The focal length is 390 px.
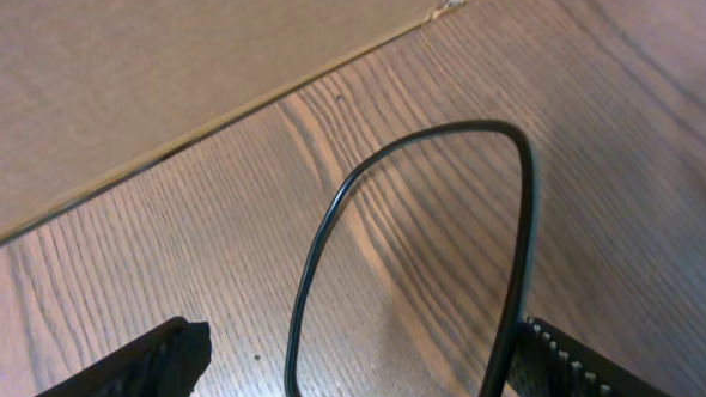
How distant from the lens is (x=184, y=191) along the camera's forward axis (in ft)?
0.800

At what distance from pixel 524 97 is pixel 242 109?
17.9 centimetres

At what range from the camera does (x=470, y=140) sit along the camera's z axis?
0.776ft

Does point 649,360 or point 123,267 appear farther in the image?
point 123,267

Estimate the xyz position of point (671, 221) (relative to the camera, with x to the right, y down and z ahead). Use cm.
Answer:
(17.5, 1.3, 20.9)

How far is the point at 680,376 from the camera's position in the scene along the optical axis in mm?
184

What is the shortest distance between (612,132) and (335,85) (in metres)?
0.173

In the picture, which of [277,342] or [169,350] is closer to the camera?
[169,350]

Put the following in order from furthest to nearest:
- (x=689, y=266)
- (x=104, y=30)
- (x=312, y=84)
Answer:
(x=312, y=84), (x=689, y=266), (x=104, y=30)

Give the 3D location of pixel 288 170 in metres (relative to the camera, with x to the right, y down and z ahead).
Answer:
(-0.040, -0.017, 0.242)

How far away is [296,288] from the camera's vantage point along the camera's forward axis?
0.216 meters

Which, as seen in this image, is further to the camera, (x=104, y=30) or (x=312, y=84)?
(x=312, y=84)

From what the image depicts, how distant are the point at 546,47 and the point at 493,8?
46 mm

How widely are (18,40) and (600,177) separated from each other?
28.9cm

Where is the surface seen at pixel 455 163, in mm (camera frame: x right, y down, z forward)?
(61, -21, 233)

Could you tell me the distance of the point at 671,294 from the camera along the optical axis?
19.6cm

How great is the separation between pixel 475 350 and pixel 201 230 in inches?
6.64

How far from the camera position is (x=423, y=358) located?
19.8cm

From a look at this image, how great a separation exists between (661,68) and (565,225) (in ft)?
0.412

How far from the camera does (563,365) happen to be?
7.6cm

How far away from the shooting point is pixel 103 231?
24.0 centimetres

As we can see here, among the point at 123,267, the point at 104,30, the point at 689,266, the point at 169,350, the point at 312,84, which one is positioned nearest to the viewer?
the point at 169,350

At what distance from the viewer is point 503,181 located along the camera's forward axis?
22.6cm
